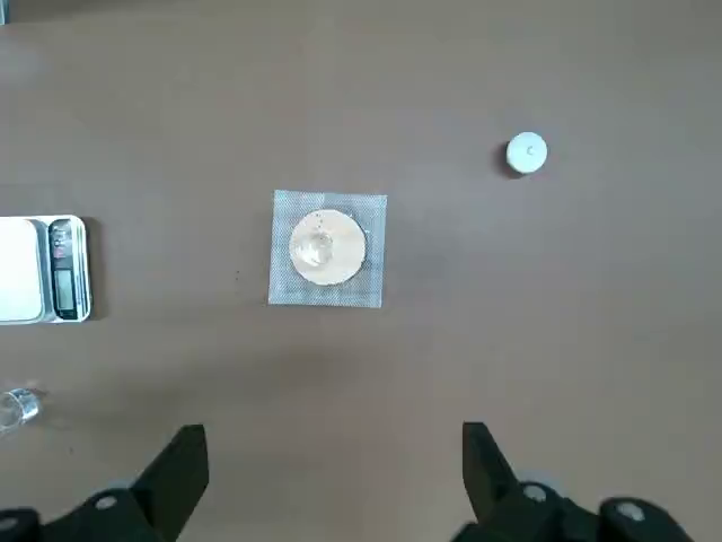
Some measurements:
[request] Could you tell me the width of the small white cap at (x=527, y=151), in centimeters?
[reply] 5.2
